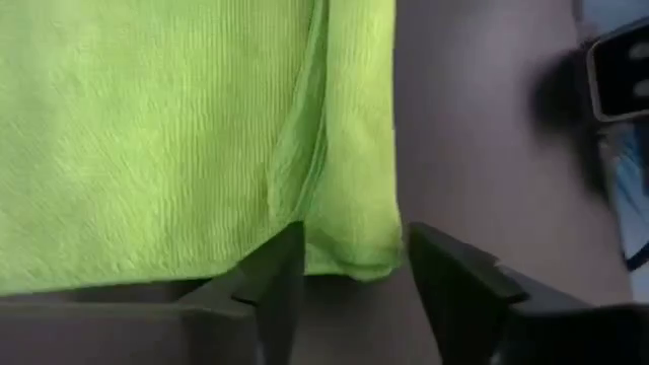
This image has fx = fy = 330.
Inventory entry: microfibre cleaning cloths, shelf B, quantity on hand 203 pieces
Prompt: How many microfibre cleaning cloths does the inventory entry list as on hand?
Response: 203 pieces

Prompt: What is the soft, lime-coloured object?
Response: A cloth or towel

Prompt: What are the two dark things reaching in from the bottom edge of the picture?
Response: Gripper fingers

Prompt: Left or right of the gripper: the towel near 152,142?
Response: Pretty sure it's left.

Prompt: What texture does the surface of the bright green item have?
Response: Fine ribbed lines

